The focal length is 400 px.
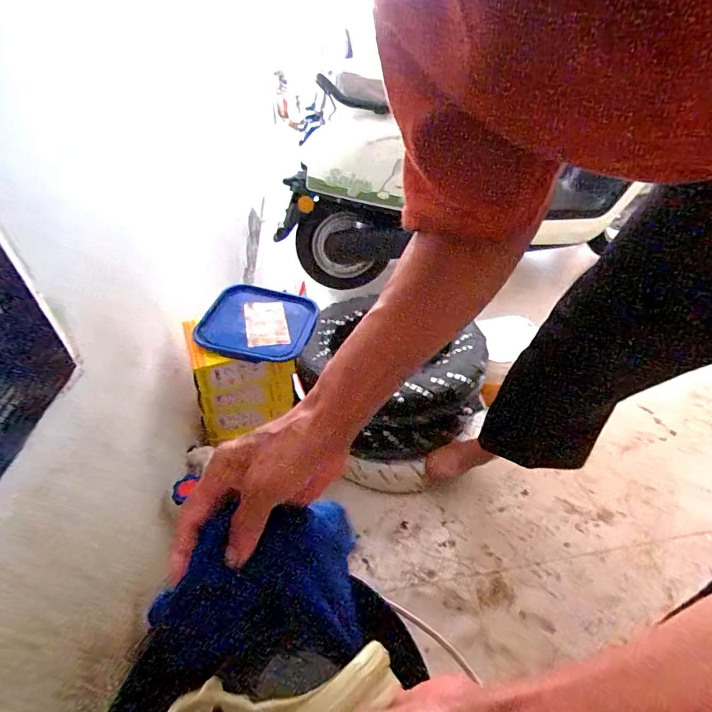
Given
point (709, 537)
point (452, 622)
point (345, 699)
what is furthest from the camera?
point (709, 537)

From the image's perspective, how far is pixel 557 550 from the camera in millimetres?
832

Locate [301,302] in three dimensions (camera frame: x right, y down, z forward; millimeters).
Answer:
(-111, -110, 830)

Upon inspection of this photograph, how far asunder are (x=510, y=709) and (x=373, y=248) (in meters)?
1.556

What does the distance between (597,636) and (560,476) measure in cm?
33.8

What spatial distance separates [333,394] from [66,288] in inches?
16.06

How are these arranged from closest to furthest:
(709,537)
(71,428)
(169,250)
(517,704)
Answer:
(517,704) < (71,428) < (709,537) < (169,250)

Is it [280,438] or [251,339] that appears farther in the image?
[251,339]

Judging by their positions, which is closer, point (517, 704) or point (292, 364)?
point (517, 704)

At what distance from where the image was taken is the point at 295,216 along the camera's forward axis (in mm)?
1502

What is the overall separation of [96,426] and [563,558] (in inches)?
34.42

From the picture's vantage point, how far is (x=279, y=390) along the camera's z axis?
0.839 m

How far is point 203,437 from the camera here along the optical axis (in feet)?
2.707

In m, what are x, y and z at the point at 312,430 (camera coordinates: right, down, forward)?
(-0.029, 0.051, 0.273)

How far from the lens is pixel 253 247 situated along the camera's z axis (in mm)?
2180

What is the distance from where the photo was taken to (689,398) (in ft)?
3.801

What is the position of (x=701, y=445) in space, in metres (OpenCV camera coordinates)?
(0.932, 0.242, 1.091)

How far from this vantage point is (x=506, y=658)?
70.0 cm

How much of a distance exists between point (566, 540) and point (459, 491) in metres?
0.231

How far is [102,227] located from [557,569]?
109.9 cm

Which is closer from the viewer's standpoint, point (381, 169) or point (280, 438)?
point (280, 438)

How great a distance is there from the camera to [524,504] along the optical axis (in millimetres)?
915

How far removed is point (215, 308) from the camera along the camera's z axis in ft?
2.521
